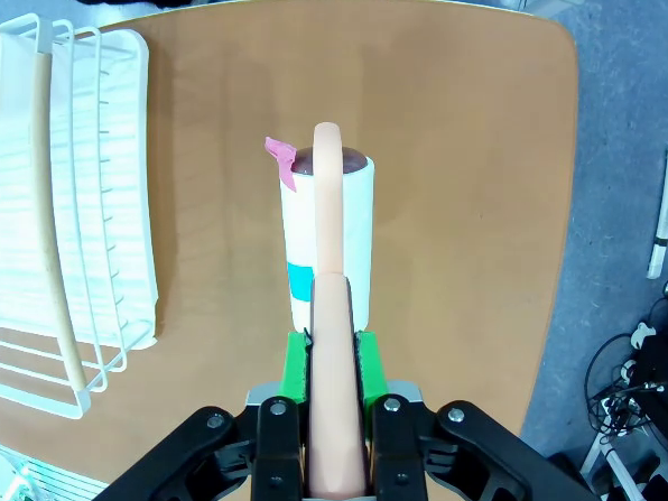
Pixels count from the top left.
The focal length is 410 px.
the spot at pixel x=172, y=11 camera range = 12.1in
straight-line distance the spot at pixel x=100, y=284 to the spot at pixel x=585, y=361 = 57.4in
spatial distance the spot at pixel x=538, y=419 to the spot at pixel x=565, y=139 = 52.4in
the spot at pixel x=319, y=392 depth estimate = 4.7in
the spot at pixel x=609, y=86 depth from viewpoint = 38.1in
